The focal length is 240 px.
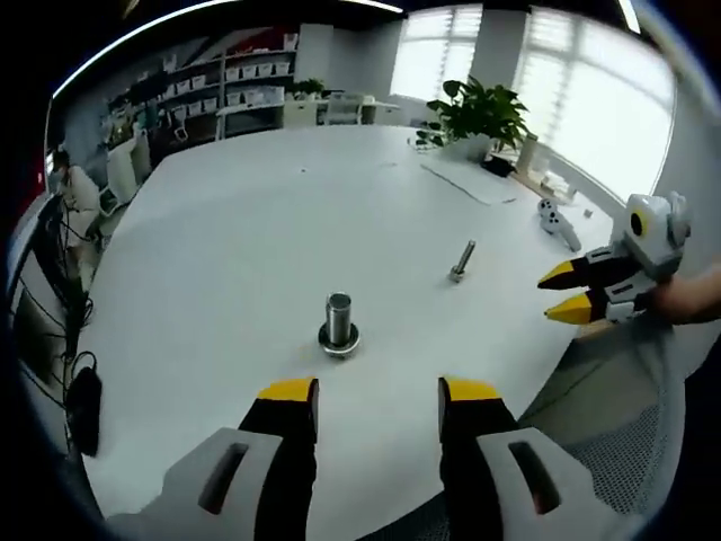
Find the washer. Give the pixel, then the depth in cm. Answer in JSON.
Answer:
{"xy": [338, 340], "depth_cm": 19.6}

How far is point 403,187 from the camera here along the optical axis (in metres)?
0.496

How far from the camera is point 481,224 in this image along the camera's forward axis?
1.427ft

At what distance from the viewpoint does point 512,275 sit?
334 mm

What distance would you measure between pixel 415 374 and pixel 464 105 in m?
0.950

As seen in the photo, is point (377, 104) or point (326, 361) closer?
point (326, 361)

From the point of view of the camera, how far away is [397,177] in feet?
1.765

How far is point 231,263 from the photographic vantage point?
271mm

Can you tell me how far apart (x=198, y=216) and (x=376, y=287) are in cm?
34.5

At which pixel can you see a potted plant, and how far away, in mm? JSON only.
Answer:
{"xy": [480, 108], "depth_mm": 684}

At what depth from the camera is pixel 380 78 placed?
3.387m

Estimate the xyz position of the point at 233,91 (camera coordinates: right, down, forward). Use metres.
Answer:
(-2.797, -3.623, 3.051)

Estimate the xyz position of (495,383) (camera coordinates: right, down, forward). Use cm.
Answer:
(12.4, 11.2, 20.4)

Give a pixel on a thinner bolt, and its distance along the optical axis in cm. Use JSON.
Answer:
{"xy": [462, 260], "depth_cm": 28.6}

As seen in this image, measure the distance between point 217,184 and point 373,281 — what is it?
440 millimetres

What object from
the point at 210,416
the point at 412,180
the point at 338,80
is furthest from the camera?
the point at 338,80

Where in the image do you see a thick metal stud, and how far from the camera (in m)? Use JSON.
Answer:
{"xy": [338, 316], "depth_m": 0.172}

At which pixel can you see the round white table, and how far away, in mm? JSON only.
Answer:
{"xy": [224, 247], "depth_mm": 291}

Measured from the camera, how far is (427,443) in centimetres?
16.0

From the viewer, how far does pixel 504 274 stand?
0.332 metres

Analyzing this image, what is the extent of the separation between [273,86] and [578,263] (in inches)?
217.25

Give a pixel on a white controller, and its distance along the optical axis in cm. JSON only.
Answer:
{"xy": [558, 220], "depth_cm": 46.7}

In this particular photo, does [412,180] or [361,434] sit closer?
[361,434]
